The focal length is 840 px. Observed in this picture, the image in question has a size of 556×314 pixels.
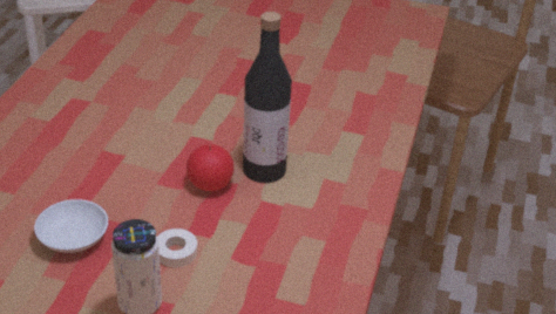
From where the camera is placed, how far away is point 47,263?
4.145ft

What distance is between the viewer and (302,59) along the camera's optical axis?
5.750 feet

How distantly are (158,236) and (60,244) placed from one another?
15.4cm

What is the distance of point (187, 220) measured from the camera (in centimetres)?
135.1

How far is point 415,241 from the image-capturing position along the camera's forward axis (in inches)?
93.17

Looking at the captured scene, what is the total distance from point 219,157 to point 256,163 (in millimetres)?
70

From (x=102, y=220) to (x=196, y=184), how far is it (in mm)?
167

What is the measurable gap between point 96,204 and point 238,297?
0.284 m

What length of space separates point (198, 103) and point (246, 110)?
0.271 metres

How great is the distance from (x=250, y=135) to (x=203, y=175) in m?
0.102

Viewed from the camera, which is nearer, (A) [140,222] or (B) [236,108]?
(A) [140,222]

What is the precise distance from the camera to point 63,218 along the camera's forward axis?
4.362 ft

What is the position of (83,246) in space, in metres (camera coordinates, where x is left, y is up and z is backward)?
(0.293, -0.135, -1.255)

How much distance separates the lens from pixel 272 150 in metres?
1.391

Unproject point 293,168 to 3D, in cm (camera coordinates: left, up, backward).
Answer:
(-2.7, -1.9, -146.9)

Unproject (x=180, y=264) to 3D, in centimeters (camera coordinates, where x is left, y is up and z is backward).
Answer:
(14.8, -16.3, -126.6)

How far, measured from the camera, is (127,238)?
111.4 cm

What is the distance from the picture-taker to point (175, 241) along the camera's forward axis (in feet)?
4.272

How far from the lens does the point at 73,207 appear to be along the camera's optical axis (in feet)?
4.383
